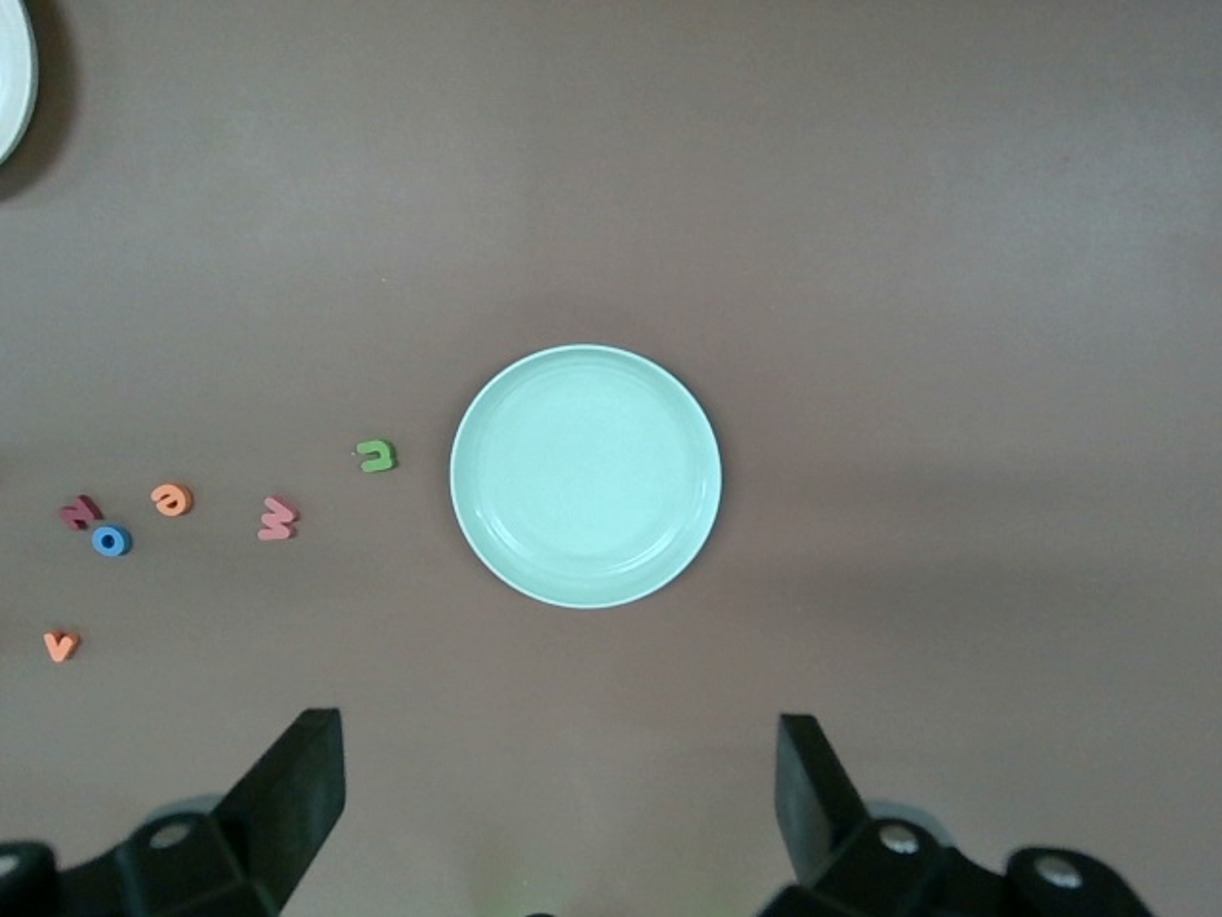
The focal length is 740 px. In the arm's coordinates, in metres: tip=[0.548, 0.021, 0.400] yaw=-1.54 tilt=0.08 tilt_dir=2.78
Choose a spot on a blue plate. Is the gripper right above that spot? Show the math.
Blue plate: at (583, 463)
Where the gripper would land: (612, 440)
Gap right in the image ≈ -0.022 m
Gap up in the image ≈ -0.017 m
Image right, in the arm's axes = (cos(yaw), sin(yaw)) = (cos(-1.54), sin(-1.54)) = (0.031, -1.000)
Image up, in the arm's axes = (-sin(yaw), cos(yaw)) = (1.000, 0.031)
Move = gap right · image right + gap up · image up = -0.022 · (0.031, -1.000) + (-0.017) · (1.000, 0.031) = (-0.018, 0.021) m
Target = tip + move = (0.548, 0.021) + (-0.018, 0.021) = (0.530, 0.042) m
Distance to move = √((-0.018)² + 0.021²) = 0.028 m
Lined up (within 0.02 m)? 0.028 ≥ 0.02, so no
